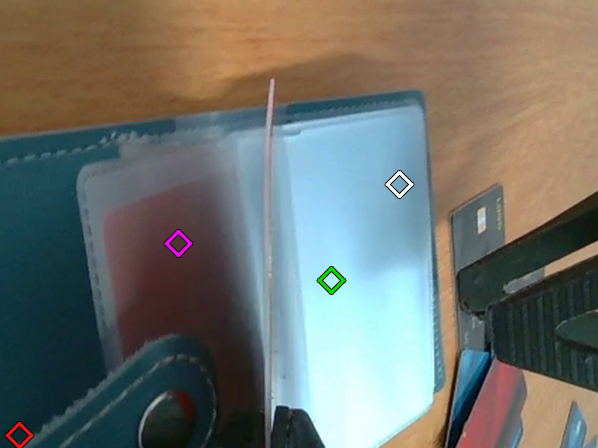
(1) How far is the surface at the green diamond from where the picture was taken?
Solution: The surface at the green diamond sits about 14.1 cm away.
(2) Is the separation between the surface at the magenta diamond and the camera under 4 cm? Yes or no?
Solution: No
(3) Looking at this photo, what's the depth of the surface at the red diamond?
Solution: About 7.7 cm from the camera.
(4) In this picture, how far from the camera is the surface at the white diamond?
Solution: Close to 15.8 cm.
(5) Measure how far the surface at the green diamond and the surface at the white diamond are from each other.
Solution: I get 3.6 cm.
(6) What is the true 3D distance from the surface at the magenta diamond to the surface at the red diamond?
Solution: Just about 4.0 cm.
